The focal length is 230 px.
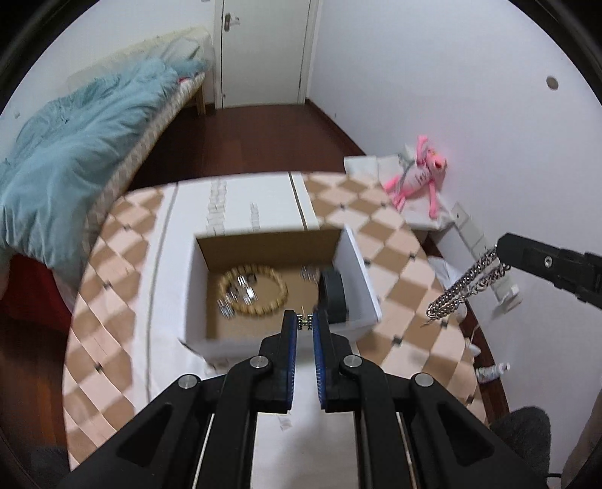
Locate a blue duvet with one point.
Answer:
(74, 158)

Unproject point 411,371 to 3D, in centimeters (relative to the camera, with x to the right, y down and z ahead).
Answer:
(13.3, 15.0, 22.5)

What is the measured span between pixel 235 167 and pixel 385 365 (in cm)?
127.4

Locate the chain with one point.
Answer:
[463,288]

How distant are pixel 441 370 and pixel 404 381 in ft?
0.780

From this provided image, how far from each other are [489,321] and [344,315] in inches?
30.24

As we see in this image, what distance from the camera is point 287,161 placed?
52.47 inches

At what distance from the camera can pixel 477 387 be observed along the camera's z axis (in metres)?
0.202

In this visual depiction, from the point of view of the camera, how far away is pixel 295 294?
0.281m

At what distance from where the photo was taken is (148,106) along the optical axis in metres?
0.578

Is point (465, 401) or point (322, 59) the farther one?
point (322, 59)

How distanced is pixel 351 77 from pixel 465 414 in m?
1.718

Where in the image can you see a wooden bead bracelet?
(254,290)

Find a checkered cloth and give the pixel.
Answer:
[395,241]

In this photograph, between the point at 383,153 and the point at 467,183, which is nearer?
the point at 467,183

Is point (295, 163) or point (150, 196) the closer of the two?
point (150, 196)

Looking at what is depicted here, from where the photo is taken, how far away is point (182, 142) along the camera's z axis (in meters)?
1.449

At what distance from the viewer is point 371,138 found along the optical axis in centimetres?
124.1

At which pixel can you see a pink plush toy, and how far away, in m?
[418,175], 0.792 m

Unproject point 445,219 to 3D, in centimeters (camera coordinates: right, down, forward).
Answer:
(56.1, -10.2, 77.6)

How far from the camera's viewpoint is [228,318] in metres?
0.250

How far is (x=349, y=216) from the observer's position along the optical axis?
0.384 meters

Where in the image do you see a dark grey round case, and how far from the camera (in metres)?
(333, 296), 0.227 metres
